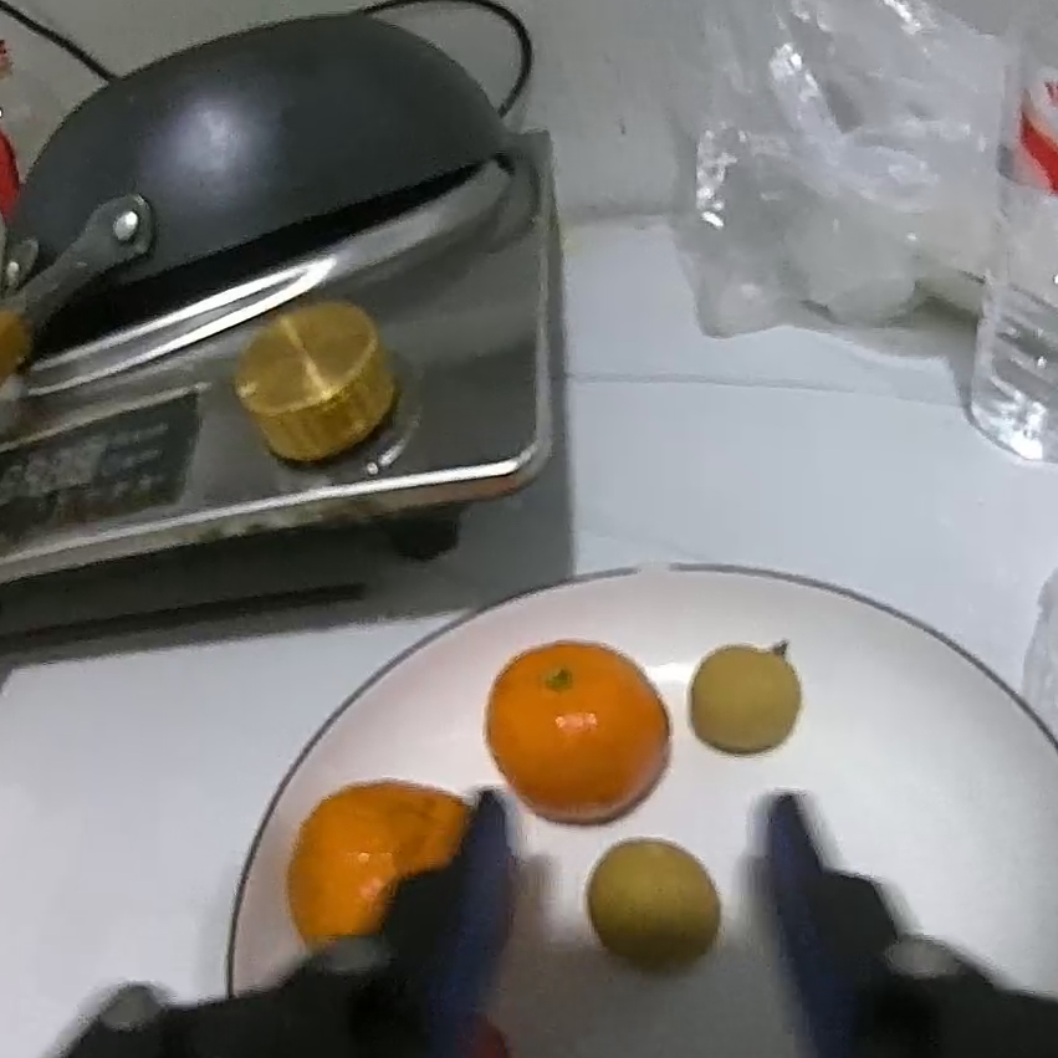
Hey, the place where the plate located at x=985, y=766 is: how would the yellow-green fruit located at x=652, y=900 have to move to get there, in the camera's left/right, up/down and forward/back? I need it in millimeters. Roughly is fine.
75 mm right, 19 mm up, 22 mm forward
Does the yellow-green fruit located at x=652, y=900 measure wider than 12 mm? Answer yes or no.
yes
